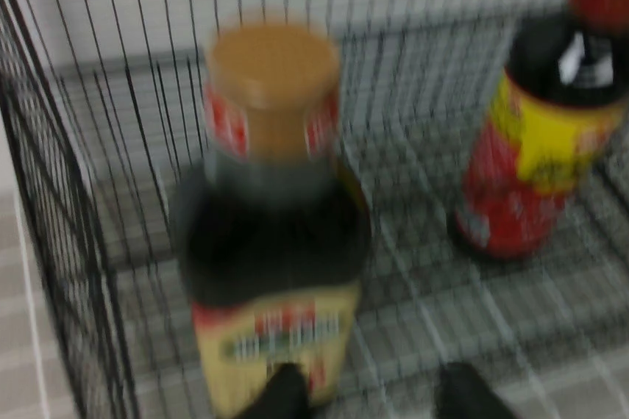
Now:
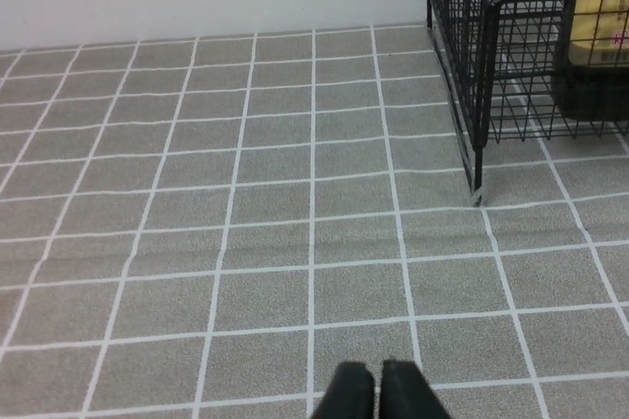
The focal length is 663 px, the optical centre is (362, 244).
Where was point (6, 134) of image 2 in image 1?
out of view
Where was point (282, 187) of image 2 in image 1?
out of view
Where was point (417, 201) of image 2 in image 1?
out of view
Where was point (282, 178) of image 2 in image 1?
out of view
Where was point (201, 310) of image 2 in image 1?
out of view
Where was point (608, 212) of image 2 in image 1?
out of view
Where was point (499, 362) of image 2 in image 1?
out of view
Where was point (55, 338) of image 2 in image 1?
out of view
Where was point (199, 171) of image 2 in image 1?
out of view
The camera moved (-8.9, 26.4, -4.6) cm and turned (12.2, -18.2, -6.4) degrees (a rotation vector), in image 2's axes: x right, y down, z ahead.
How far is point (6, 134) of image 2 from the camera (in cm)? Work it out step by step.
Same point in image 1: out of view, so can't triangulate
Depth ≈ 46.5 cm
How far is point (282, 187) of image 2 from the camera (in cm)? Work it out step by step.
Same point in image 1: out of view, so can't triangulate
Depth ≈ 40.2 cm
